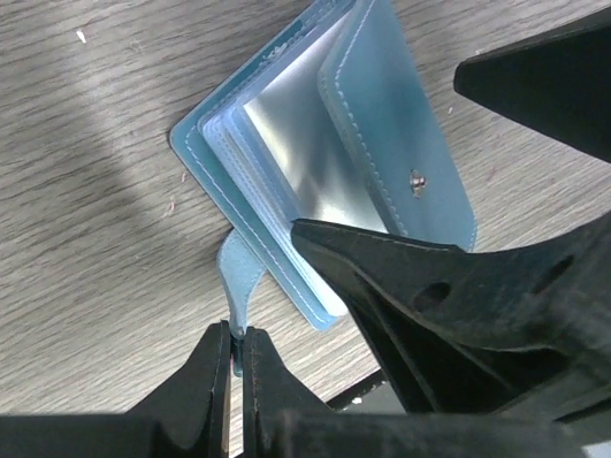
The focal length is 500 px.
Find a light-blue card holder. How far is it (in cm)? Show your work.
Location: (312, 143)
Opposite edges: (218, 205), (435, 119)
Size in pixels = √((435 - 218)² + (205 - 119)²) = 233 px
True size ≈ 7.8 cm
Depth = focal length × true size / size in pixels = 500 × 7.8 / 233 = 16.7 cm
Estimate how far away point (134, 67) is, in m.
0.145
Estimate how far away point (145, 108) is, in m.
0.150
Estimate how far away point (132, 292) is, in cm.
17.0
